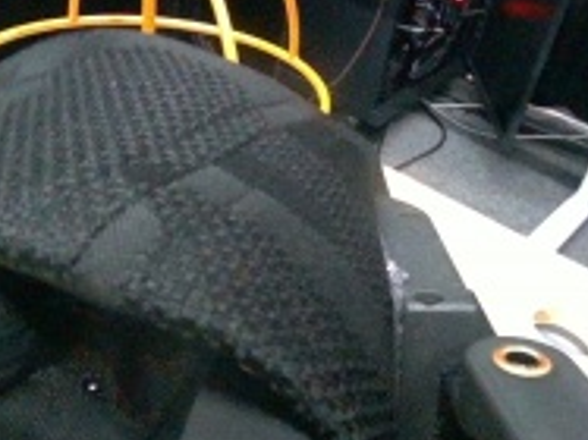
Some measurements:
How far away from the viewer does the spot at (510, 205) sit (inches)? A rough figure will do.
Somewhere near 70 inches.
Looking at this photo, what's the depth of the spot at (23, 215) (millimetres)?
The depth is 68 millimetres.
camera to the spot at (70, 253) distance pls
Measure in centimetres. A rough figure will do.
That's 6 centimetres.
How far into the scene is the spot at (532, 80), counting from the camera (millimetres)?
Maybe 1691 millimetres.
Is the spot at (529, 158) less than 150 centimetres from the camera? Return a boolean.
false
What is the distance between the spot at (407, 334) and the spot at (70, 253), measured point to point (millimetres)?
40 millimetres
